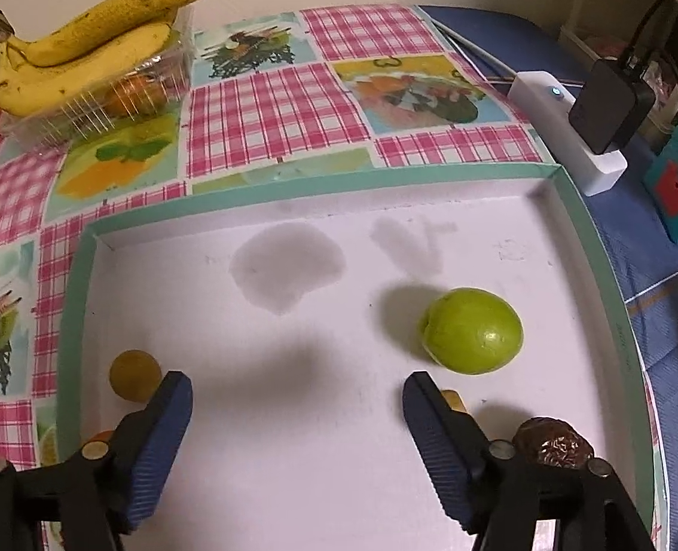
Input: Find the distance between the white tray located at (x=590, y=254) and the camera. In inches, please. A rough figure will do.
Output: 7 in.
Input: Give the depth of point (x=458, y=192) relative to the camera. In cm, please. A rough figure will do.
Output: 21 cm.
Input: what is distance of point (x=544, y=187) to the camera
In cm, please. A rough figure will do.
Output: 21 cm.
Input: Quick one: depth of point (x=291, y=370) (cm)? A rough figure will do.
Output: 17 cm.
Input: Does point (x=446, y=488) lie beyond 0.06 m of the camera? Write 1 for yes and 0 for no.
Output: 1
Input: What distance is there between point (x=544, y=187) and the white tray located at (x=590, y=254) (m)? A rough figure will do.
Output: 0.05 m.
